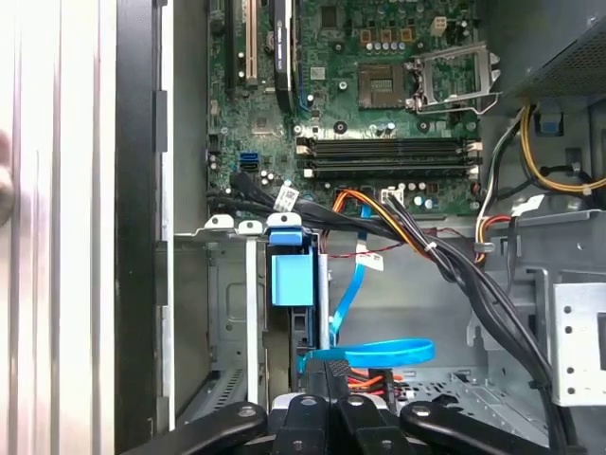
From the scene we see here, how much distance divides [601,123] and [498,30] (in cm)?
12.8

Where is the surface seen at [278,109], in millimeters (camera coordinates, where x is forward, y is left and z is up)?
(342, 20, 111)

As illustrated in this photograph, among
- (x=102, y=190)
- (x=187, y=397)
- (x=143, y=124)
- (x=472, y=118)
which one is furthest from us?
(x=102, y=190)

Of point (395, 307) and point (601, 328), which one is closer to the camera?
point (601, 328)

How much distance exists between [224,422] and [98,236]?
0.32 meters

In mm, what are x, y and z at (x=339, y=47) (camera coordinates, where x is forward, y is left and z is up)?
(343, -35, 169)

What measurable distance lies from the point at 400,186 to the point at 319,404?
0.798 ft

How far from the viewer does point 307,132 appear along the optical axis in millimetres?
341

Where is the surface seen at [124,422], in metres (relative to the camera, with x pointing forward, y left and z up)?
(0.176, 0.083, -0.090)

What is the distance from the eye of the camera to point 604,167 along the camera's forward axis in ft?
1.09

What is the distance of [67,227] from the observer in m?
0.36

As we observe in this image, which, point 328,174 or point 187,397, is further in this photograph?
point 328,174

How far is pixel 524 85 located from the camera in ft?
0.94

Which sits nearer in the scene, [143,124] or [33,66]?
[143,124]

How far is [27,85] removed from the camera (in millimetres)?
367

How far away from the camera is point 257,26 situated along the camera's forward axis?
338 mm

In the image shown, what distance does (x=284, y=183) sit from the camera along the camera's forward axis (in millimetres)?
330

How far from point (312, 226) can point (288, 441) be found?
19.7 centimetres

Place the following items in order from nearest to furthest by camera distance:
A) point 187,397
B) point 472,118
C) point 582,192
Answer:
point 187,397 < point 582,192 < point 472,118

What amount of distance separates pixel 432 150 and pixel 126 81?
0.25 m

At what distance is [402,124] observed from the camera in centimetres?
33.9

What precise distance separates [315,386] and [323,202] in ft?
0.71

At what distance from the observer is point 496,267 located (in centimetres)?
29.8
